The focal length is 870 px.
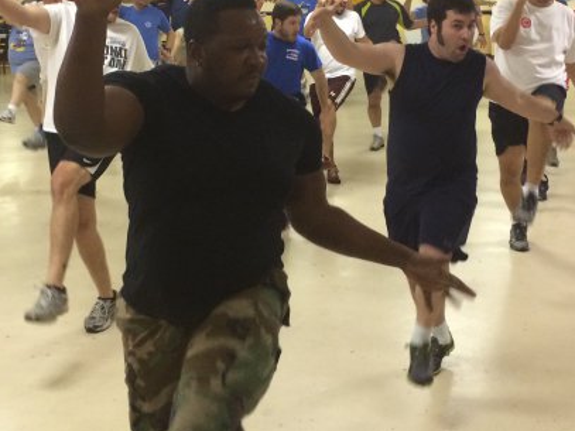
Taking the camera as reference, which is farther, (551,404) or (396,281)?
(396,281)

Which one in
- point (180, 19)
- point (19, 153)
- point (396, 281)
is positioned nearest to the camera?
point (396, 281)

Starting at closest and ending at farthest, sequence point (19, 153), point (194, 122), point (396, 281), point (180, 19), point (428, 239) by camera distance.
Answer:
point (194, 122) < point (428, 239) < point (396, 281) < point (19, 153) < point (180, 19)

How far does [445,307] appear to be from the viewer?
406cm

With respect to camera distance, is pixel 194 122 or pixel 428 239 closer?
pixel 194 122

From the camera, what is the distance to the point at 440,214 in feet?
10.7

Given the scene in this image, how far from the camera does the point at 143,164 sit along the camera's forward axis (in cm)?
178

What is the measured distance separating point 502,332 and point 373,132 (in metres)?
5.03

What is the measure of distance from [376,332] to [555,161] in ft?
13.7

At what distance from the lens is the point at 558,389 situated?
3.51 m

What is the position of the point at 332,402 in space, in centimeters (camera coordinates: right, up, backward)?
(17, -70, -339)

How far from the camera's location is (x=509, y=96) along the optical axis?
3389 mm

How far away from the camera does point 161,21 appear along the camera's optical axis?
686 cm

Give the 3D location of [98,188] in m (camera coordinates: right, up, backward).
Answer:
(-1.52, 0.22, -6.97)

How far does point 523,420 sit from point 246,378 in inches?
70.5

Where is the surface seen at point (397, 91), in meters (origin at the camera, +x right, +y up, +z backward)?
(0.42, 0.48, -3.35)

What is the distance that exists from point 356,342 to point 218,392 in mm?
2289

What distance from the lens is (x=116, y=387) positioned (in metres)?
3.48

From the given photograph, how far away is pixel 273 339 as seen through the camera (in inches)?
74.9

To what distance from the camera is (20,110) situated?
1117 centimetres

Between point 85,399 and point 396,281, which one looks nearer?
point 85,399

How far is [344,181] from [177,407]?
18.1 ft

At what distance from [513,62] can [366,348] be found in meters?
2.27
